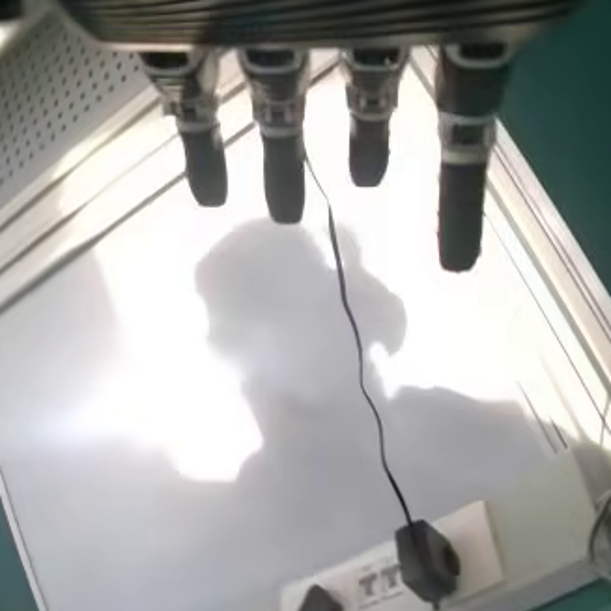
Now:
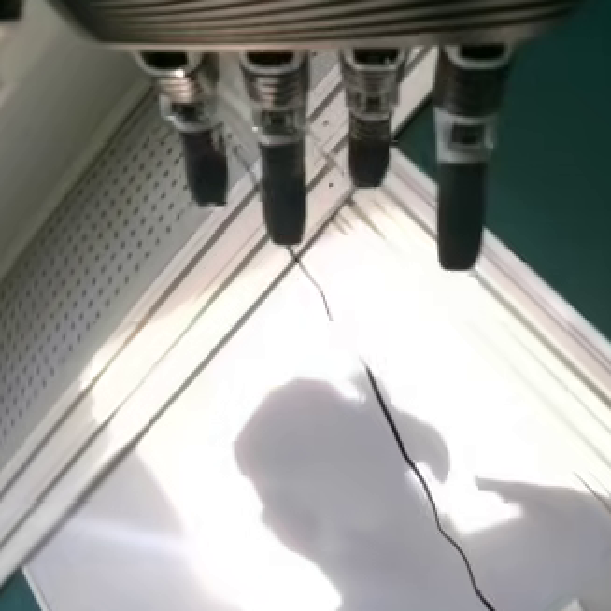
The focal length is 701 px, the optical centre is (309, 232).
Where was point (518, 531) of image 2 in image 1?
[445, 419]
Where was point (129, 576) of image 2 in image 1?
[62, 372]
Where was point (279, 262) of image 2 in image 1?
hidden
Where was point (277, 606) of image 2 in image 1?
[195, 432]
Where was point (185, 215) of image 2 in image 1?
hidden
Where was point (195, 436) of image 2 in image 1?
[156, 248]
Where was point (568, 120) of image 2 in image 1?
[608, 27]
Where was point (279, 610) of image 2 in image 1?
[196, 436]
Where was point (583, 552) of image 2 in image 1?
[503, 456]
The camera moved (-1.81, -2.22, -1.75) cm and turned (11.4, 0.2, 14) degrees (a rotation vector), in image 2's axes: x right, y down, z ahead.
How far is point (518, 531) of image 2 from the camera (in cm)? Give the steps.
Same point in image 1: (445, 419)
Lens distortion: too large to triangulate
Depth ≈ 62.6 cm
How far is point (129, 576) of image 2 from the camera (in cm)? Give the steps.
Same point in image 1: (62, 372)
Lens distortion: too large to triangulate
Depth ≈ 80.7 cm
